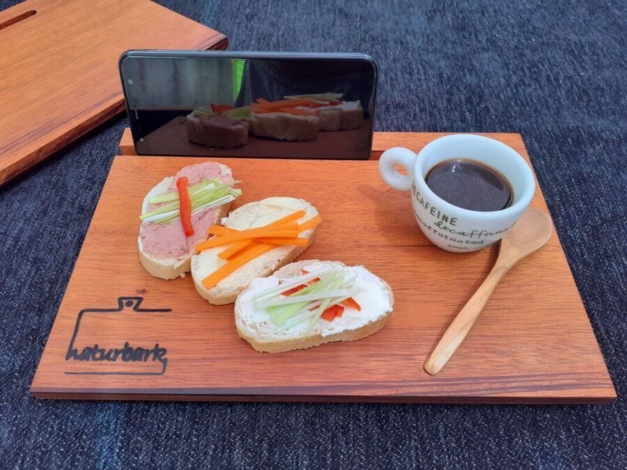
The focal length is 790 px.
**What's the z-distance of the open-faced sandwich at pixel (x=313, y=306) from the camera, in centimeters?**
40.3 cm

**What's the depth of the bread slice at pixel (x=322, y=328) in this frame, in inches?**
15.7 in

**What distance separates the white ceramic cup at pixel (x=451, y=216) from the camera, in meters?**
0.409 m

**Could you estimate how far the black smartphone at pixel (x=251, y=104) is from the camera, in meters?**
0.471 m

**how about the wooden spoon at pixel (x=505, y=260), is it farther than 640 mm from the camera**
no

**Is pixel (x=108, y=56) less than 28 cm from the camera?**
no

